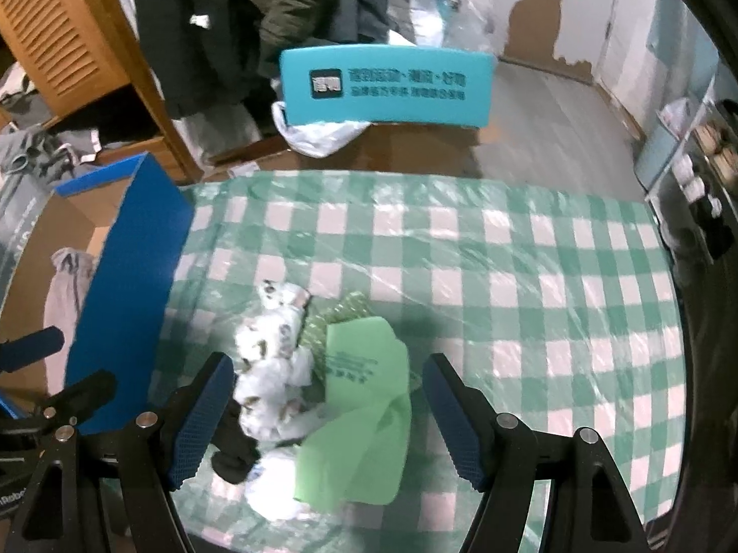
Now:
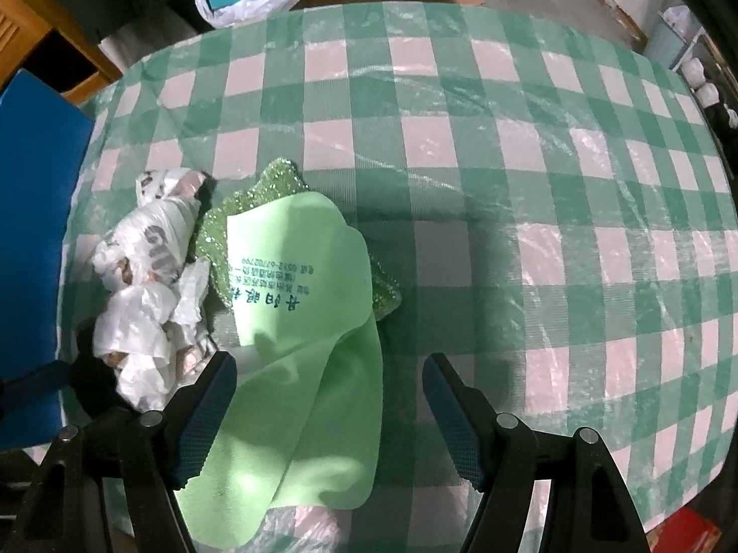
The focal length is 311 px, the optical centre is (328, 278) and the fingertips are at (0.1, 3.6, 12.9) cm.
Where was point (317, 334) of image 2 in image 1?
[376, 398]
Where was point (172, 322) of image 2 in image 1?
[288, 384]
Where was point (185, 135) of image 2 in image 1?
[288, 256]
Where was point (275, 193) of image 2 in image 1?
[355, 314]
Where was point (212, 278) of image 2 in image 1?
[312, 359]
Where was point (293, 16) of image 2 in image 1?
[367, 177]
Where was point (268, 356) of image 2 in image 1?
[345, 409]
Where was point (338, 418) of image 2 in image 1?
[385, 443]
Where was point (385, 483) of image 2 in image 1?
[405, 489]
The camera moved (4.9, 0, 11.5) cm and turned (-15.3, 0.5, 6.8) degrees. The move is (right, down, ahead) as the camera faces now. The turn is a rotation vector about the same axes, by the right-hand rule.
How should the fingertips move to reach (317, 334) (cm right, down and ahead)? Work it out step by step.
Match in image 1: (376, 398)
Lens distortion: too large to triangulate
Depth by eye ≈ 14.0 cm
Right of the camera = (x - centre x) · depth / focal length = (317 - 328) · 14.0 / 311 = -0.5 cm
Down from the camera = (y - centre y) · depth / focal length = (334 - 278) · 14.0 / 311 = 2.5 cm
From the fingertips = (right, down, depth) - fingertips = (-0.5, 2.5, 14.0) - (0.1, 3.6, 12.9) = (-0.6, -1.1, 1.1) cm
Between the fingers? maybe
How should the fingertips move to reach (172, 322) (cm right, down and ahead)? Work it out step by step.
Match in image 1: (288, 384)
Lens distortion: too large to triangulate
Depth by eye ≈ 13.4 cm
Right of the camera ≈ -7.5 cm
Down from the camera ≈ 2.1 cm
From the fingertips = (right, down, depth) - fingertips = (-7.5, 2.1, 13.4) - (0.1, 3.6, 12.9) = (-7.6, -1.5, 0.5) cm
Between the fingers? no
